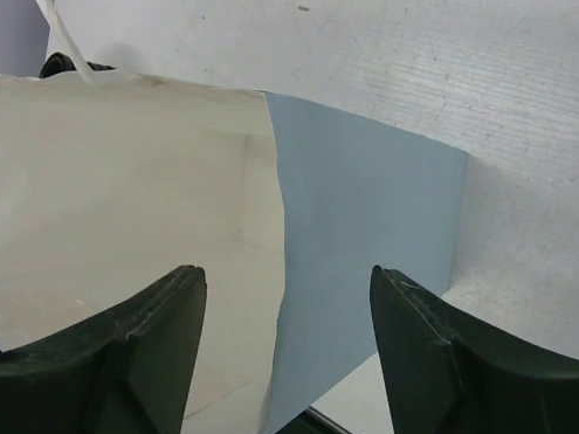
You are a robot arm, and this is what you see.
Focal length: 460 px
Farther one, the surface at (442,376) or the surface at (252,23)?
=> surface at (252,23)
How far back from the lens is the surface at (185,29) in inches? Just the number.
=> 18.9
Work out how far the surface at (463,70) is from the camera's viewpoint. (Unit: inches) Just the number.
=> 13.4
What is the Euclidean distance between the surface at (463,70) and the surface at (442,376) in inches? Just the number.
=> 12.2
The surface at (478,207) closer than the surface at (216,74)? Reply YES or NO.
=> YES
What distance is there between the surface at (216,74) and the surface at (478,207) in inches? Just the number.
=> 11.1
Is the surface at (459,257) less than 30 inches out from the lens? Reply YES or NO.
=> YES
